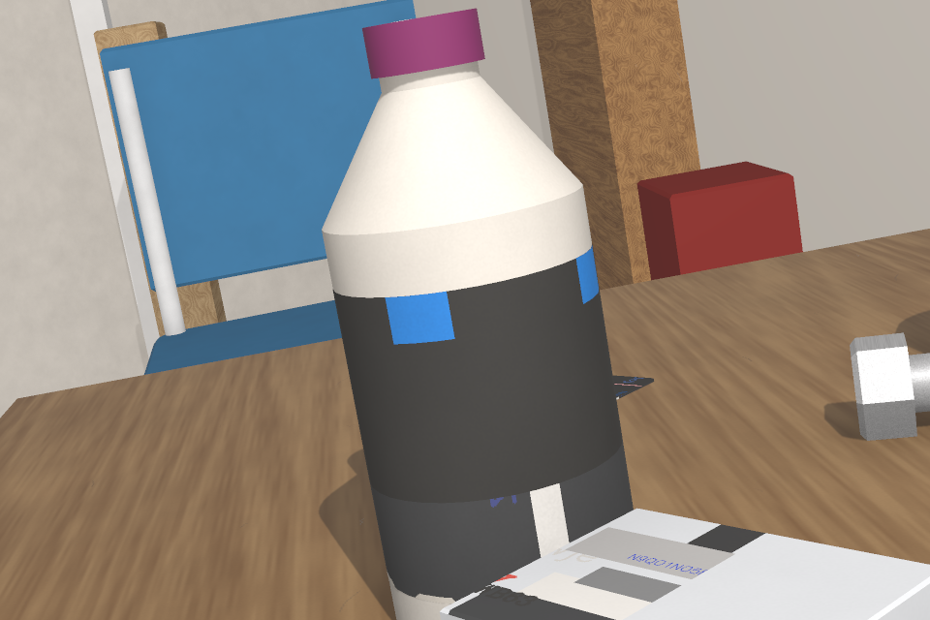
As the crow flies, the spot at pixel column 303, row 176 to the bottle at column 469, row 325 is 1.63 m.
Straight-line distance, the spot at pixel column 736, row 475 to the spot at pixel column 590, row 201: 2.82 m.
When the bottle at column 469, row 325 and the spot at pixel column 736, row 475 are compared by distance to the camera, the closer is the bottle at column 469, row 325.
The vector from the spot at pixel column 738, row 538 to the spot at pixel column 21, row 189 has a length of 2.92 m.
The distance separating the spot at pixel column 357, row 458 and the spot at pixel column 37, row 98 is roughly 2.74 m.
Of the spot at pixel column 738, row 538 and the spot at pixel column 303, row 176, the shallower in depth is the spot at pixel column 738, row 538.
